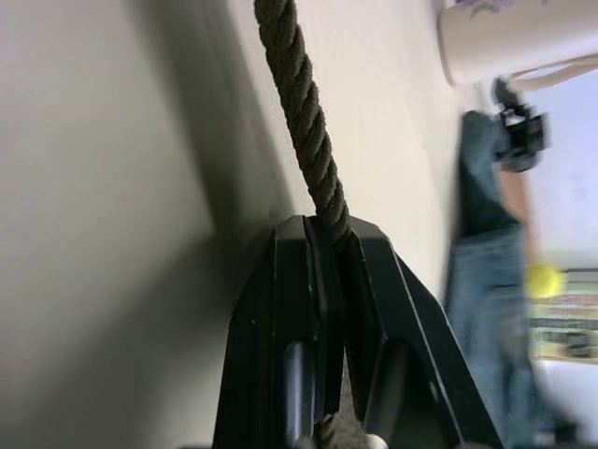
**Which object, point <179, 244> or point <442, 68>, has more distance to the camera?
(A) point <179, 244>
(B) point <442, 68>**
B

**Which object, point <478, 401> or point <175, 106>, has more distance to the camera?
(A) point <478, 401>
(B) point <175, 106>**
B

**Find the distance between point <94, 73> and point <379, 296>.
(A) 2 cm
(B) 4 cm
(C) 6 cm
(D) 3 cm**
C

**Compute the depth of point <379, 296> in camera coordinates.
(A) 11 cm
(B) 6 cm**
B

**How far away does point <94, 73> sit from the point where this was shot?
(A) 13 cm
(B) 7 cm
(C) 28 cm**
B

**what depth is point <105, 87> at
(A) 7 cm
(B) 13 cm**
A

**I'd like to know the distance between point <442, 68> and point <179, 244>.
(A) 12 cm
(B) 18 cm
(C) 28 cm**
C

**how far is point <478, 401> from point <105, 87> in real life
(A) 8 cm
(B) 18 cm**
A

